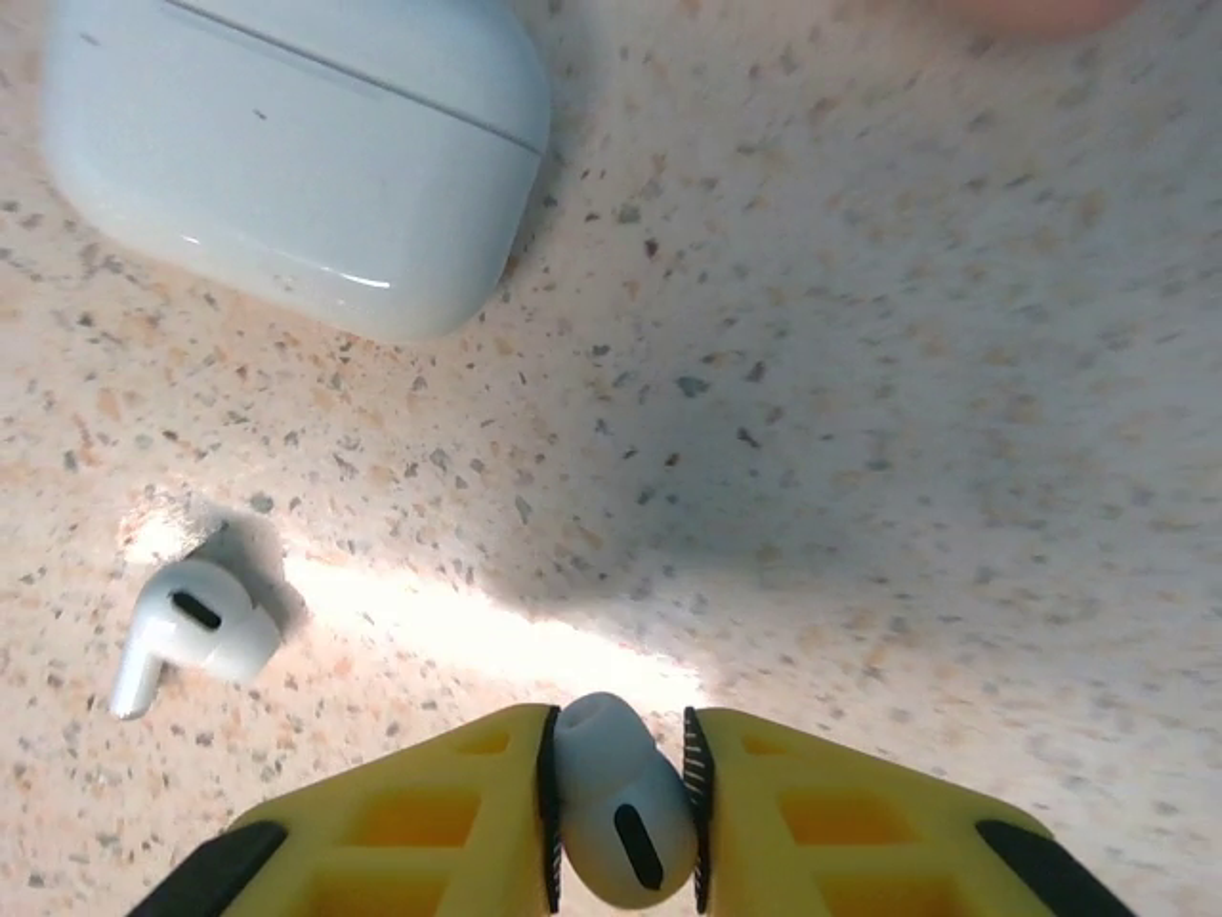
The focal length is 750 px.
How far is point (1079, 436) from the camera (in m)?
0.11
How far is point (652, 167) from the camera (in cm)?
10.5
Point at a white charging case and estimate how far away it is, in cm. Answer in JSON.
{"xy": [329, 157], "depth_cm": 8.6}
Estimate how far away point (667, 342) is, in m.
0.11
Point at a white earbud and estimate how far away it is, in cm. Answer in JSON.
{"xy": [625, 812], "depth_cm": 8.0}
